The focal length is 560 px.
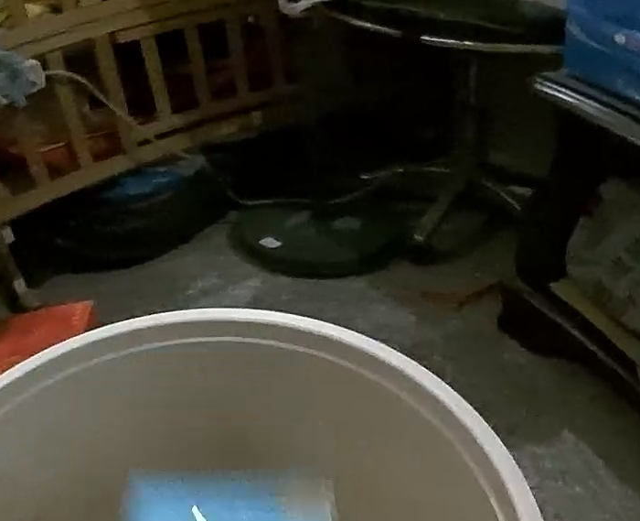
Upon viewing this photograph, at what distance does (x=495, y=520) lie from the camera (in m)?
0.188

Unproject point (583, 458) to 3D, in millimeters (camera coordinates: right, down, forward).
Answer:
(391, 242, 716)

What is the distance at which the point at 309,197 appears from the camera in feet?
4.030

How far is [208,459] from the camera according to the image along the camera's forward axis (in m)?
0.284

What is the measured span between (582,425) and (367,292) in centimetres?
44.6

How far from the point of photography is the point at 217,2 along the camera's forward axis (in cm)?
103.3

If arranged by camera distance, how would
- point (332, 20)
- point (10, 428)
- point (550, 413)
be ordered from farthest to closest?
point (332, 20) > point (550, 413) > point (10, 428)

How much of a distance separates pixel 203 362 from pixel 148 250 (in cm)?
91.0

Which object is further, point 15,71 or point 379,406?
point 15,71

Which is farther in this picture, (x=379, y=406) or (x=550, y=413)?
(x=550, y=413)

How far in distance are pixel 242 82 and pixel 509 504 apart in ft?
3.599

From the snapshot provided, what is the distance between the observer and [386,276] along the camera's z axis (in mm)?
1075

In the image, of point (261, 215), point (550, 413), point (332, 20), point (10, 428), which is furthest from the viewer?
point (261, 215)

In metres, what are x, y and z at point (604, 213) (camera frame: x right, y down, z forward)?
(0.420, -0.099, 0.763)

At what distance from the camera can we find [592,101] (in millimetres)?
664

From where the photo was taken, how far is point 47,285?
1072mm

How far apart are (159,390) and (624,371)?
70.6cm

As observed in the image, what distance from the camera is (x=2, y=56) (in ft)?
2.607

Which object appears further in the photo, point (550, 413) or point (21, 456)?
point (550, 413)

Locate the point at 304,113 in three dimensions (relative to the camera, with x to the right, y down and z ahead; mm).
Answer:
(-21, -333, 1247)

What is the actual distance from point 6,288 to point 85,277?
0.543ft

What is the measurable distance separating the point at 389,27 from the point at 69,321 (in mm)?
715

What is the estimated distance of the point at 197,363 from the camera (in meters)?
0.262
